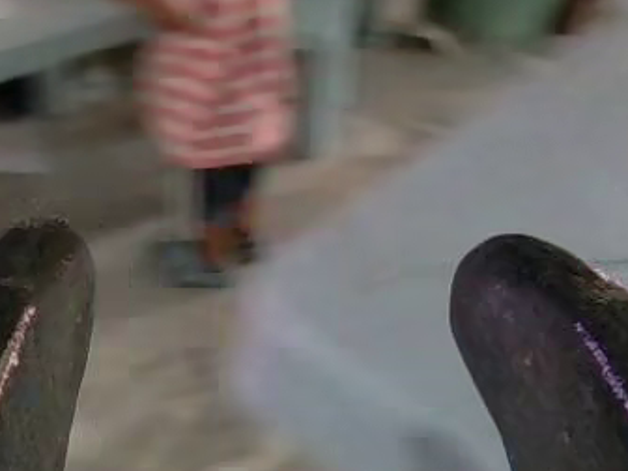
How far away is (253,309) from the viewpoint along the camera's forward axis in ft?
0.784

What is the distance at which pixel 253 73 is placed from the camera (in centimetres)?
105.5

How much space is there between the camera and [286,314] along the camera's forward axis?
23.3 centimetres

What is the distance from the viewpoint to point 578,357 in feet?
0.257

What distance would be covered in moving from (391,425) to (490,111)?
18.6 centimetres

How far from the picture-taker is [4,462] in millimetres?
63

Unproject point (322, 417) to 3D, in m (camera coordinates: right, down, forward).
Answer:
(0.002, 0.053, 0.229)

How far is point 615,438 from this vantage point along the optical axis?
0.235 ft

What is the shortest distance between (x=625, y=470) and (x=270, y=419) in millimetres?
181

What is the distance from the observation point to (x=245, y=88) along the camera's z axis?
106.1 centimetres

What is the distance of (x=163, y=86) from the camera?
1079 mm

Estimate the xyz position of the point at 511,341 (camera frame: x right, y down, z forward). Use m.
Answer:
(0.022, 0.012, 0.091)

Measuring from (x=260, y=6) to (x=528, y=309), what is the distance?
973 millimetres

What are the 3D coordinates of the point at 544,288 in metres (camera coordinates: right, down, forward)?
(0.025, 0.006, 0.087)

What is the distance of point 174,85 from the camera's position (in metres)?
1.058

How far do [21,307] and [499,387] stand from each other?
0.056 meters
